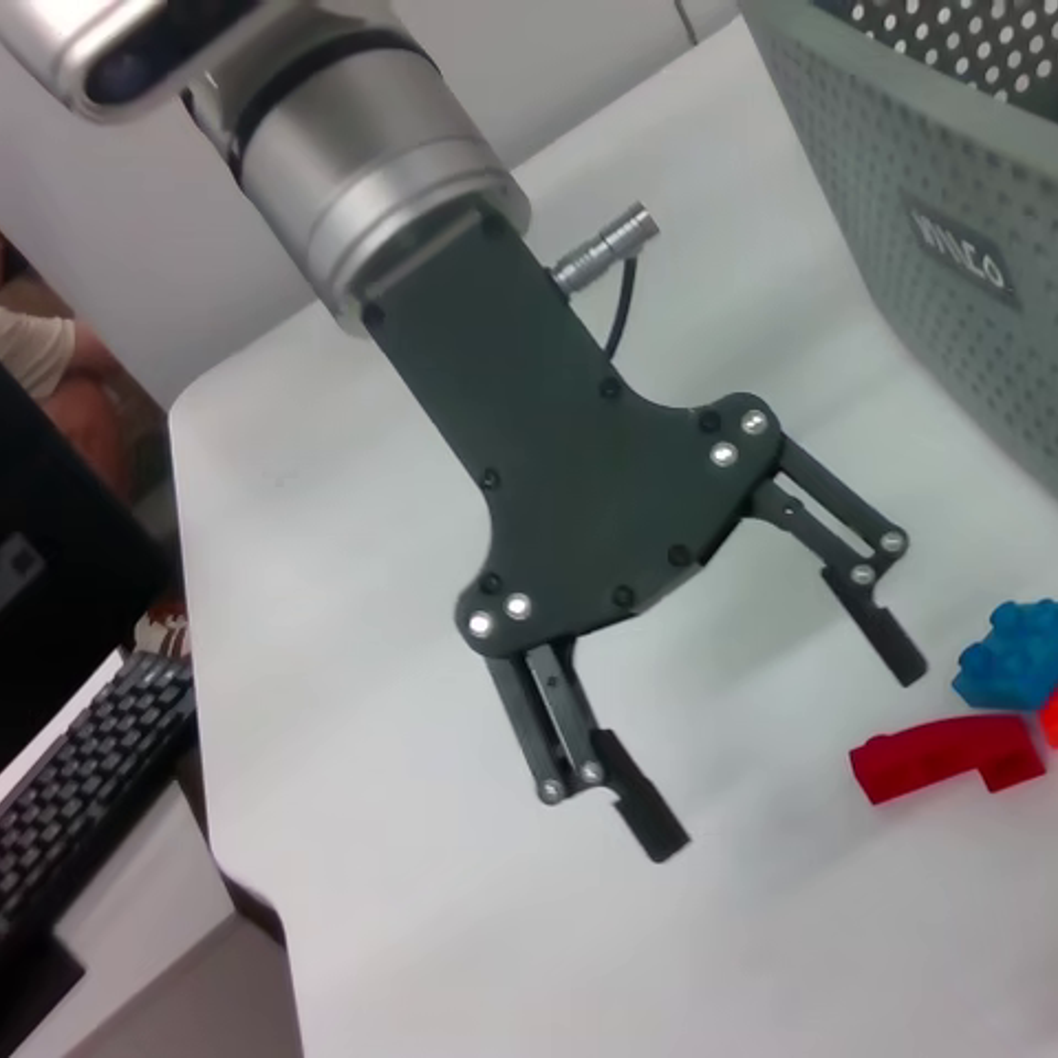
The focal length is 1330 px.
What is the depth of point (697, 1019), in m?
0.346
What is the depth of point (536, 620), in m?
0.286
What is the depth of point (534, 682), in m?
0.295
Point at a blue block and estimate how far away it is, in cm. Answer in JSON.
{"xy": [1037, 649], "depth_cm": 35.3}
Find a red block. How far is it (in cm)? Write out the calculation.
Position in the image: (904, 761)
Endpoints: (853, 767), (1035, 747)
Size in pixels = √((1035 - 853)² + (767 - 747)²) = 183 px
True size ≈ 4.7 cm
Depth = focal length × true size / size in pixels = 1330 × 4.7 / 183 = 34.2 cm
